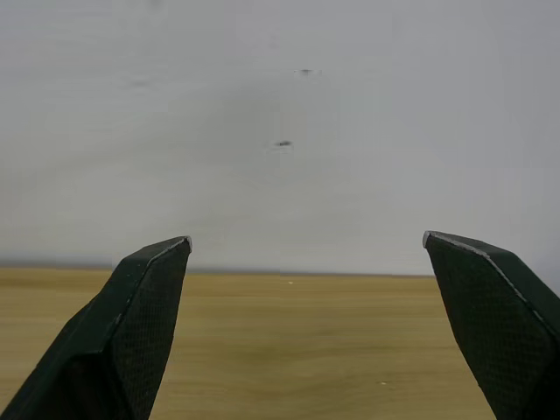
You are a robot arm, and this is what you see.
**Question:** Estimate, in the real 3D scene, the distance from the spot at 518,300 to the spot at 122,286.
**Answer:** 7.5 centimeters.

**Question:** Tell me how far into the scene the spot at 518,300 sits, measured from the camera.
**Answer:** 6.3 centimeters.

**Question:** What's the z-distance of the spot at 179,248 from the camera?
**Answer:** 9.3 centimeters.

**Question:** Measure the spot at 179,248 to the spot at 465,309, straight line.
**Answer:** 7.2 centimeters.

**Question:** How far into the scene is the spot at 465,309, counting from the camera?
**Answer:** 7.9 centimeters.

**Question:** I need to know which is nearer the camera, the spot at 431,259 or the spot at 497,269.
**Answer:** The spot at 497,269.

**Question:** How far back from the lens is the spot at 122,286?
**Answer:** 6.7 centimeters.

